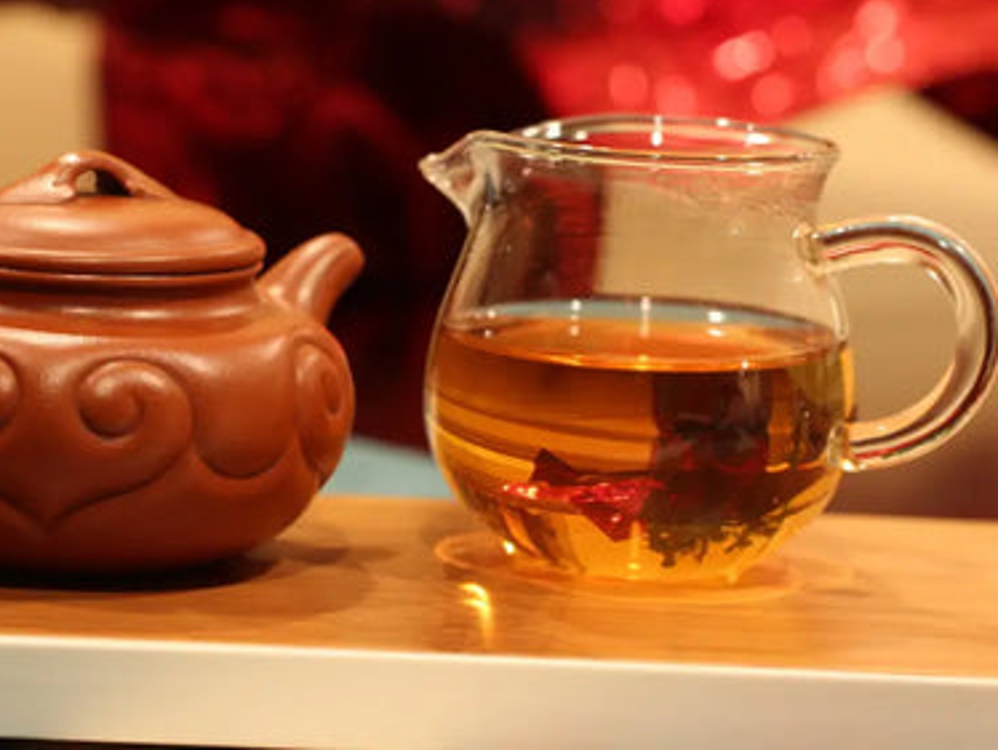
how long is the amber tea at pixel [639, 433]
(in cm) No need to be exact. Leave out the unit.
8
